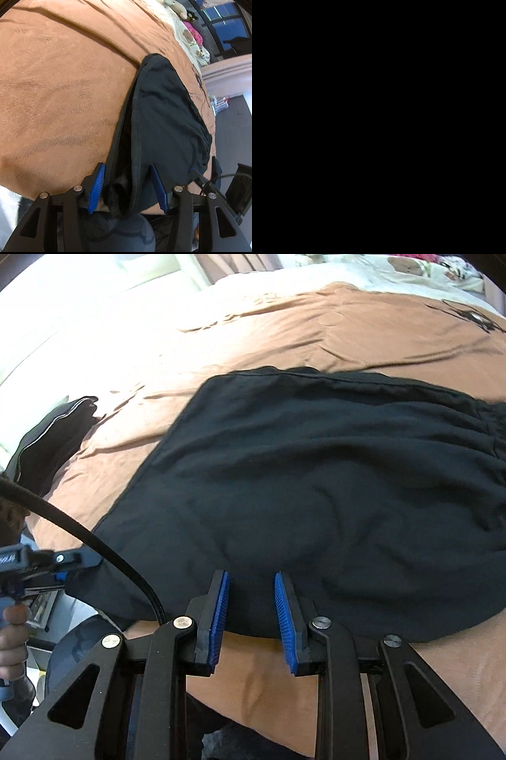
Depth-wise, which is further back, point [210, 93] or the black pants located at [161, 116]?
My answer is point [210, 93].
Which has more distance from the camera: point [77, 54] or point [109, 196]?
That would be point [77, 54].
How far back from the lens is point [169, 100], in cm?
About 21.2 cm from the camera.
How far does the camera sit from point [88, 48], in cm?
About 13.0 cm from the camera.
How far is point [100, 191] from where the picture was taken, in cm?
Estimated at 8.4 cm.
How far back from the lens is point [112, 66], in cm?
Around 15.4 cm.
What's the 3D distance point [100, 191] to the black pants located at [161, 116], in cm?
Best guess: 14.6 cm.
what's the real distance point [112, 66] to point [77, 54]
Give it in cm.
Approximately 5.3 cm.
